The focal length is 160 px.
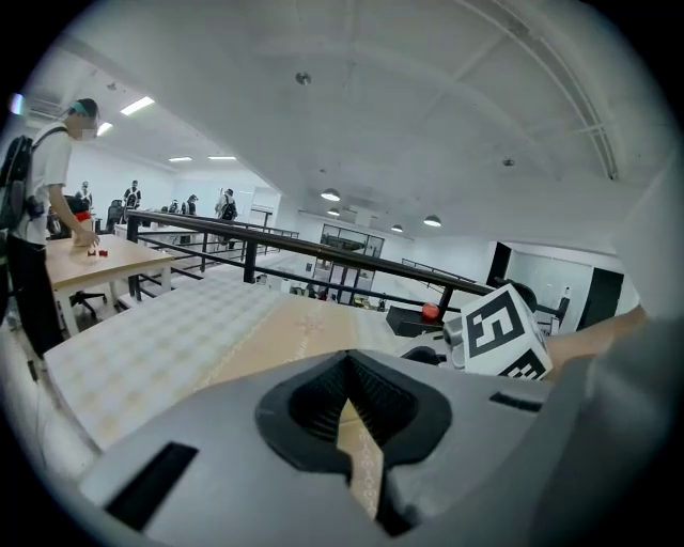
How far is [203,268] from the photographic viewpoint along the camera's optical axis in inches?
89.16

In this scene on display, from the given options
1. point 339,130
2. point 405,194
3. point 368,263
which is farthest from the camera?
point 405,194

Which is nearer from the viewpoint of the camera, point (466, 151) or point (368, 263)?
point (368, 263)

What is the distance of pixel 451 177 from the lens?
3.524m

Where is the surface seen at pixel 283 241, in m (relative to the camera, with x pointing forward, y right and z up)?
(0.967, -0.380, 0.181)

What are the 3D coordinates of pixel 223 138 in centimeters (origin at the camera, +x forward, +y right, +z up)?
(172.9, -186.7, 205.7)

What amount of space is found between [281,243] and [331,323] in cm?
62.7

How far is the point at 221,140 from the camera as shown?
5.637 ft

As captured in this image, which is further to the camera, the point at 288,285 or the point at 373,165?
the point at 288,285

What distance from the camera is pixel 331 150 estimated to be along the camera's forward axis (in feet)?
12.214

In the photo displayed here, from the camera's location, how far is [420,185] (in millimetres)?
4382

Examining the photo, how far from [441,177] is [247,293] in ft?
16.637

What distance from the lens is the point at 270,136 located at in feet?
8.523

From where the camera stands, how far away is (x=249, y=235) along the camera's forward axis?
95.0 cm

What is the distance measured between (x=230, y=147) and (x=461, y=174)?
504.9 centimetres

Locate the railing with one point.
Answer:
[268, 245]

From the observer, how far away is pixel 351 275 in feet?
26.888

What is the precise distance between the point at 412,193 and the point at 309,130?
3756mm
